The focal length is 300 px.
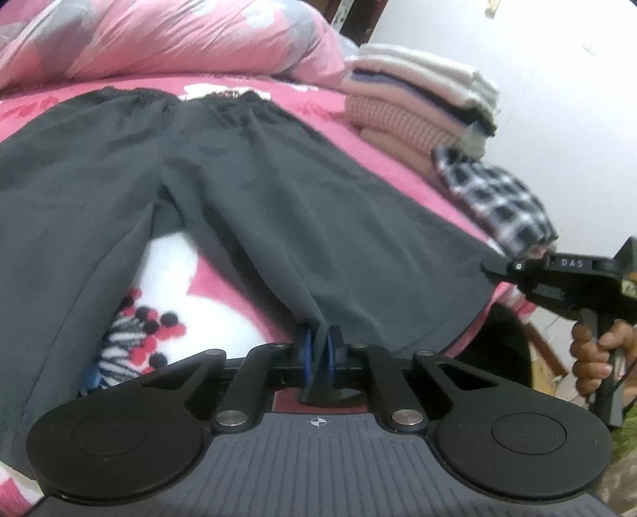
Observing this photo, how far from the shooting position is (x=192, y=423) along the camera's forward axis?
0.059m

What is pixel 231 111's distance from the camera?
404mm

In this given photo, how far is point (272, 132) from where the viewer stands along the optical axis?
387 mm

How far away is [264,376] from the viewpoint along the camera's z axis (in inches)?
3.18

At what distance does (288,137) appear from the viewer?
382 mm

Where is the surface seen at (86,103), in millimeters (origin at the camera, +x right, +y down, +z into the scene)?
(-335, -228, 285)

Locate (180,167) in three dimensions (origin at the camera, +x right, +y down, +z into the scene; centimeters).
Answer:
(-12.5, -8.6, 24.0)

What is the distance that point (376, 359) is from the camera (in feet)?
0.301

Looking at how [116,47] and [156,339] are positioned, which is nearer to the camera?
[156,339]

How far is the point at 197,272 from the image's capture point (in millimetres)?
187

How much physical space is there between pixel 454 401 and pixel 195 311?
14.8 centimetres

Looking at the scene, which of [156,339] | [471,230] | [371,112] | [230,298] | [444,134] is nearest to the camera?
[156,339]

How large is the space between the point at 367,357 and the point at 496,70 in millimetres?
1644

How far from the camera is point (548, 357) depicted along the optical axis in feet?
3.702

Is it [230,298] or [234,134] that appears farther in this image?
[234,134]

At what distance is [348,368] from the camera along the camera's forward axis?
96mm

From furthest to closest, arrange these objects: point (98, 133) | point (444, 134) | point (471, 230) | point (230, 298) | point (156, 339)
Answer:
point (444, 134)
point (471, 230)
point (98, 133)
point (230, 298)
point (156, 339)

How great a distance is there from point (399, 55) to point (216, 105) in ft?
1.174

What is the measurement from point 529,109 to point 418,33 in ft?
2.959

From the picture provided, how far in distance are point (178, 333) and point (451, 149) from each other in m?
0.528

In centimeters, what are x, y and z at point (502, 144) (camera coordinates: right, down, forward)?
(87.5, -56.1, 115.5)

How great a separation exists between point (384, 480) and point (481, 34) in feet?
6.027

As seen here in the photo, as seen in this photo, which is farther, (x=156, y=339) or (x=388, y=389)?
(x=156, y=339)
